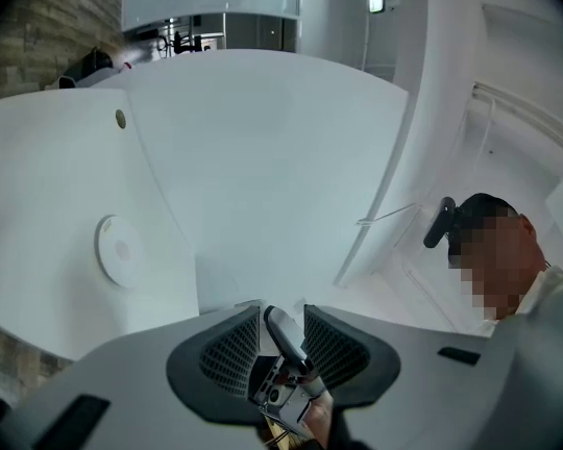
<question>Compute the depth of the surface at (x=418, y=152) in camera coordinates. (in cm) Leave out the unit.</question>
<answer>102.7</answer>
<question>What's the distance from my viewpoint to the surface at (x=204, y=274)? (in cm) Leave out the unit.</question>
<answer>100.3</answer>
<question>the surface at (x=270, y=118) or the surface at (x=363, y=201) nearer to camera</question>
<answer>surface at (x=270, y=118)</answer>
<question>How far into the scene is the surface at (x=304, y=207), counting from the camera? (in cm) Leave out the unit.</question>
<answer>98.4</answer>
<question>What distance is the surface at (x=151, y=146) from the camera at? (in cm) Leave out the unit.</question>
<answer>45.6</answer>
